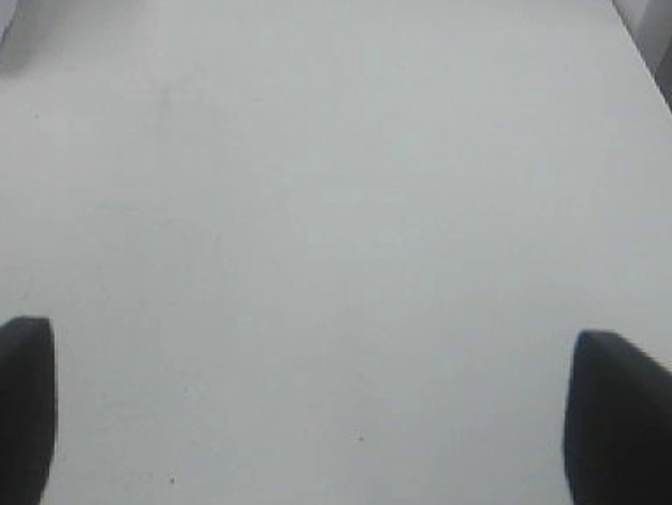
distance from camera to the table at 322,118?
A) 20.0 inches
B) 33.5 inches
A
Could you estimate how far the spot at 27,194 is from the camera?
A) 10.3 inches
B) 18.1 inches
B
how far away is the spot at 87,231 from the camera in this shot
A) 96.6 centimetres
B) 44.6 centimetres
B
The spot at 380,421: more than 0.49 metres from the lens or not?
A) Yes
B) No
B
